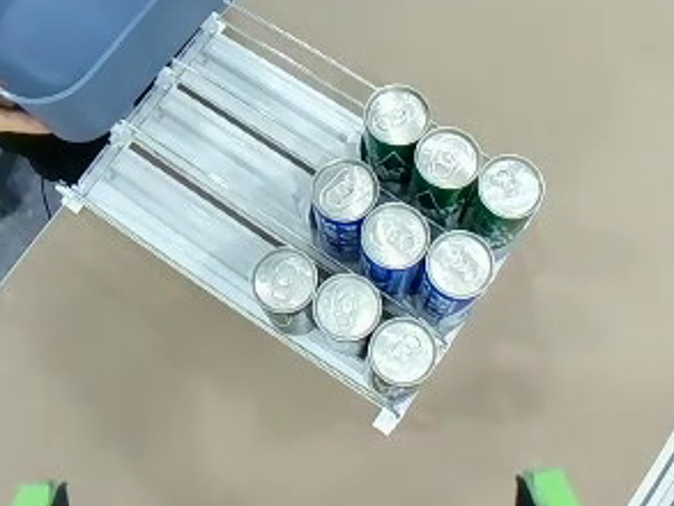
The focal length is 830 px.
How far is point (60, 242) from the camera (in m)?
0.78
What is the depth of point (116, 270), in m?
0.77
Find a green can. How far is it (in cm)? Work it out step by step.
Pixel: (447, 157)
Endpoints: (415, 169), (475, 184)
Size in the image = √((475 − 415)² + (184 − 169)²) = 62 px
Actual size ≈ 4.7 cm
Depth = focal length × actual size ÷ size in the image = 830 × 4.7 ÷ 62 = 62.9 cm
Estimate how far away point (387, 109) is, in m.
0.63
